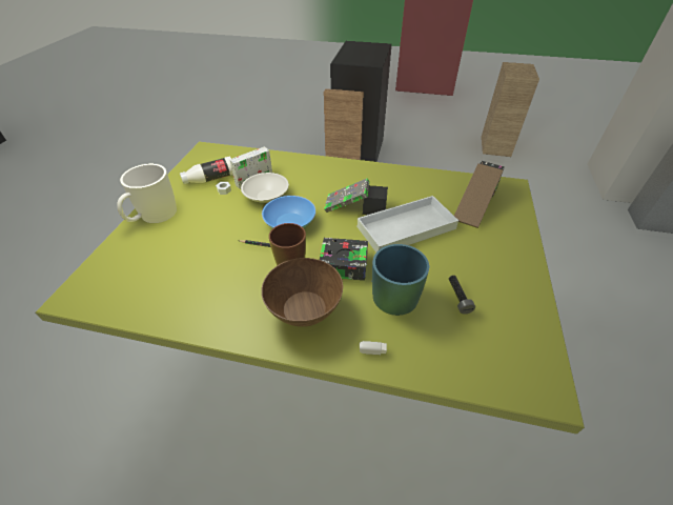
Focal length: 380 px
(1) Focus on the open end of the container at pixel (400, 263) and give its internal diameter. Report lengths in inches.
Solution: 3.6
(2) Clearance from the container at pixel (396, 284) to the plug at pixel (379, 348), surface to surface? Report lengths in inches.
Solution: 2.8
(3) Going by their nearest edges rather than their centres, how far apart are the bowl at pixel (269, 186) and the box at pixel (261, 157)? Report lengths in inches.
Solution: 0.4
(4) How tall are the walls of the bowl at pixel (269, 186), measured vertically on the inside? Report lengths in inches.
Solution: 1.2
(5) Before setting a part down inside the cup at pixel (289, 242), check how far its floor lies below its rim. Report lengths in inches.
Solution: 3.6
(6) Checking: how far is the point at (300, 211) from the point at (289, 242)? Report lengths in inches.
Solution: 6.0
